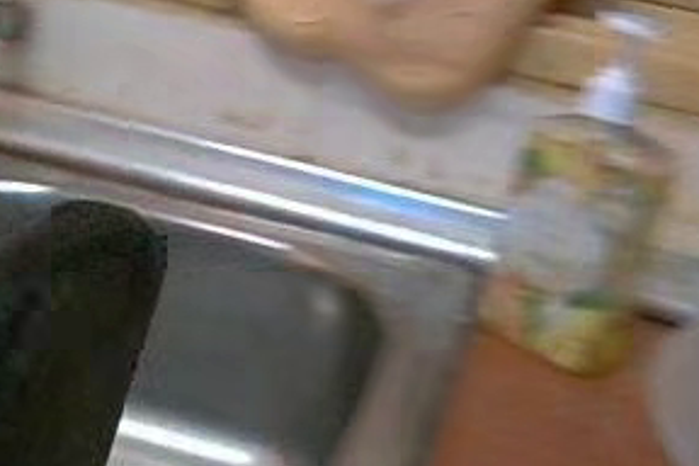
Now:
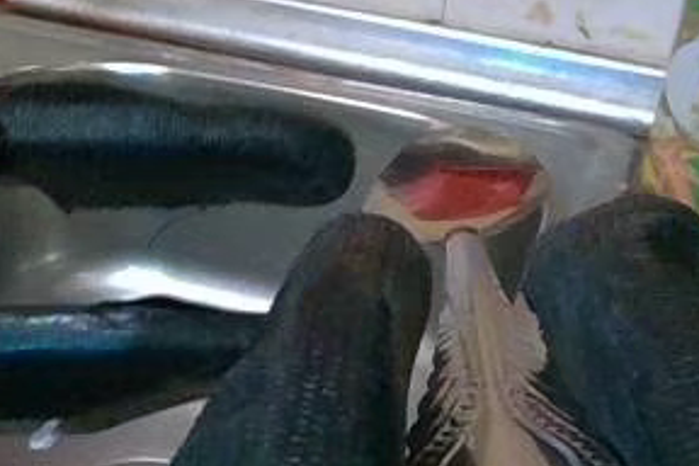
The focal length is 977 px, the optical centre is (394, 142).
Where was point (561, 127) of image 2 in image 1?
[410, 261]
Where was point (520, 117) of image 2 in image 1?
[373, 251]
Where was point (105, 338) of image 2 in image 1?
moved
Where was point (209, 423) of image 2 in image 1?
on the gripper
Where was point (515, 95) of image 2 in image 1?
[371, 232]
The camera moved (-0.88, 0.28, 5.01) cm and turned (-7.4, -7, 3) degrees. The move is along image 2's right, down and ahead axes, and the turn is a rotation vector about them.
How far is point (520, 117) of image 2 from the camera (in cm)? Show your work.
In image 1: (373, 251)
Lens distortion: small
Corrected for the turn = (373, 251) rotated by (7.4, 7, -3) degrees = (495, 122)
Shift in x = 495 - 520 = -25 px
Pixels from centre = 495 - 394 = 101 px
Depth = (focal length * move right - pixels from centre * move ahead) / shift = (977 * (-0.88) - 101 * 5.01) / (-25) = (-859.76 - 506.01) / (-25) = -1365.77 / (-25) = 54.6 cm
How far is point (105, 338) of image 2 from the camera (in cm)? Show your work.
In image 1: it moved, so can't triangulate
Estimated depth: about 15.5 cm
